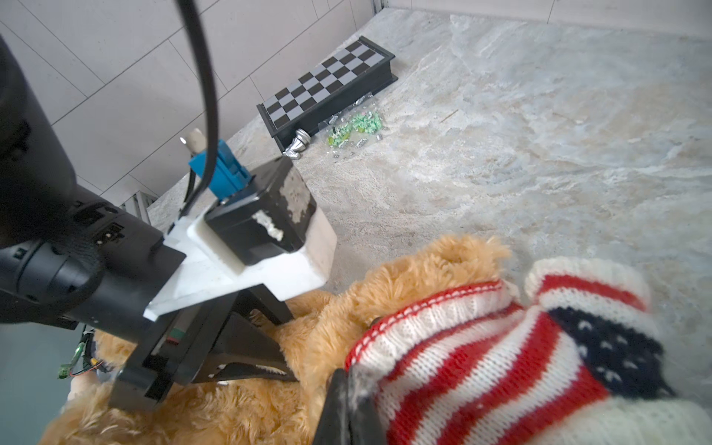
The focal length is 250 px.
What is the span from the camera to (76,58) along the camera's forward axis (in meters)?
0.42

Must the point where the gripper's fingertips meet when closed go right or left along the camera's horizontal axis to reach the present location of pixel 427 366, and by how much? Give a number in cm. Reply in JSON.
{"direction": "right", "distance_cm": 3.2}

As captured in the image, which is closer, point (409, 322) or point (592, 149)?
point (409, 322)

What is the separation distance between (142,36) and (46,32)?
12.4 cm

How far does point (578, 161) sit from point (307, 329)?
33.7cm

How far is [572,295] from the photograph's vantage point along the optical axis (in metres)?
0.10

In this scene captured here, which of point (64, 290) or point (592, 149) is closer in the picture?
point (64, 290)

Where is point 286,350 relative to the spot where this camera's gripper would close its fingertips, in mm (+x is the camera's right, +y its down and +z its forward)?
(-34, 15, 62)

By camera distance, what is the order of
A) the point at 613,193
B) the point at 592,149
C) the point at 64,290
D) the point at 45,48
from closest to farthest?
the point at 64,290, the point at 613,193, the point at 592,149, the point at 45,48

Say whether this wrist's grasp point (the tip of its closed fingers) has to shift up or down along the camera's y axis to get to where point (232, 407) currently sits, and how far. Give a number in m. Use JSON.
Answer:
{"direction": "down", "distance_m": 0.054}

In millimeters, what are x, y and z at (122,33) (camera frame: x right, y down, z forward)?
(-384, -337, 437)

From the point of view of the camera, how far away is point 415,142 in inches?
14.61

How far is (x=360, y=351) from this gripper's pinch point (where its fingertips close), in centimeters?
1.3

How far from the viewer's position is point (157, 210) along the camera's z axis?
513 millimetres

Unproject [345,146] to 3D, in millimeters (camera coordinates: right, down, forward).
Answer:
(4, -144, 415)

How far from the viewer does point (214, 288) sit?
106mm

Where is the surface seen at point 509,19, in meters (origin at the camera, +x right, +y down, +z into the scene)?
(0.292, -0.360, 0.437)

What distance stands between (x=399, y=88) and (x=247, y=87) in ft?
1.20

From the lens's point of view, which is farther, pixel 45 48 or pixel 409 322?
pixel 45 48

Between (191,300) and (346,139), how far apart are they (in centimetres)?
36.1

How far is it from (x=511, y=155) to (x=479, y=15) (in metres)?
0.35

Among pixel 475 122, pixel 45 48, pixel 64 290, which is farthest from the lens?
pixel 45 48

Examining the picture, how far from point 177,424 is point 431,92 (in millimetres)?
490

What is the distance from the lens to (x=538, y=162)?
0.29m

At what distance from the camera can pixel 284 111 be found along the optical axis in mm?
460

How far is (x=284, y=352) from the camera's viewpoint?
0.16m

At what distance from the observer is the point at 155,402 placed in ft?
0.38
